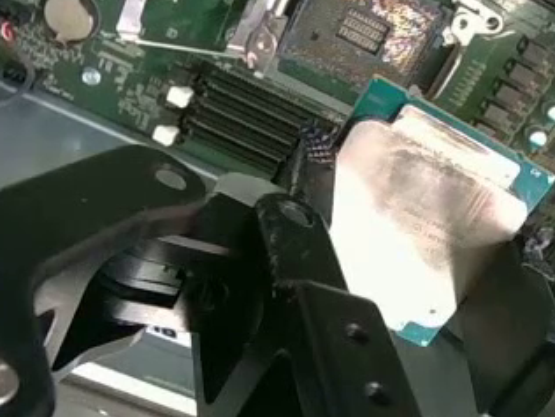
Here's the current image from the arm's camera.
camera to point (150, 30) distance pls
about 0.314m

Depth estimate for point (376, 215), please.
about 0.142m

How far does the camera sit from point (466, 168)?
about 0.141m

